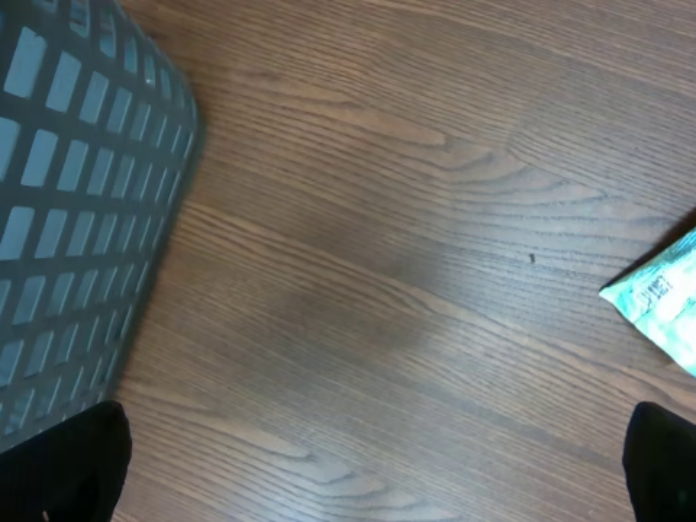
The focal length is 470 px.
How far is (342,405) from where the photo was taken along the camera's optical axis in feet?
1.289

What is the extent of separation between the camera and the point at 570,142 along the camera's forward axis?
36.1 cm

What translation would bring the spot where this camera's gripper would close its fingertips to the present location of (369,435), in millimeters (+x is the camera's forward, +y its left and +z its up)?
(295, -14, -111)

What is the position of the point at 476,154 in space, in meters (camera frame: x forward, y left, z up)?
(0.372, -0.103, 0.085)

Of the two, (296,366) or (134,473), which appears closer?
(296,366)

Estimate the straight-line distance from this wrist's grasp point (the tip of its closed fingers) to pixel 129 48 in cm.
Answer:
26.0

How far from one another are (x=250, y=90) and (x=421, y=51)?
0.146 m

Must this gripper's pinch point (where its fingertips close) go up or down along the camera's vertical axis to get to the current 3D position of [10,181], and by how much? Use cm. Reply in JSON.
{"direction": "up", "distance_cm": 6.9}

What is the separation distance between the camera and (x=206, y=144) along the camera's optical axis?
409 mm

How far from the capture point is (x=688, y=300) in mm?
326

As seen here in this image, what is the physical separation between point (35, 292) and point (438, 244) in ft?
0.889

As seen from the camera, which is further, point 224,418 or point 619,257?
point 224,418

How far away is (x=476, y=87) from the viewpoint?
0.372m

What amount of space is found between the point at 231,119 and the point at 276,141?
44 mm

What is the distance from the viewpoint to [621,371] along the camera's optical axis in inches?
14.08

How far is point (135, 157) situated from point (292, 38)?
0.174 meters

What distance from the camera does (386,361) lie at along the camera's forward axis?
1.268 feet

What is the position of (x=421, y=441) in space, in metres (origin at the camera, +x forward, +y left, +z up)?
(0.383, -0.060, -0.148)

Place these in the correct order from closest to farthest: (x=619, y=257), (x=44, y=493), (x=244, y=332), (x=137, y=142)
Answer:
(x=44, y=493) → (x=137, y=142) → (x=619, y=257) → (x=244, y=332)

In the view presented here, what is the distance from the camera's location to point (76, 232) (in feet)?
0.908

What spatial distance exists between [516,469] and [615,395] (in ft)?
0.321

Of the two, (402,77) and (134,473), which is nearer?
(402,77)

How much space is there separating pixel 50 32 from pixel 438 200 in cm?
26.9

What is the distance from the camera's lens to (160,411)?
42.0 cm

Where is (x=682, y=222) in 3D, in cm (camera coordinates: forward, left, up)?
(34.9, -25.8, 3.0)

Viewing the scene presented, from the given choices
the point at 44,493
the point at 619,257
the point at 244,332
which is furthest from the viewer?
the point at 244,332

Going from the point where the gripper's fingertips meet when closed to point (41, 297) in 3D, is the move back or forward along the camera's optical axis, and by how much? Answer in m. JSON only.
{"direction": "forward", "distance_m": 0.171}
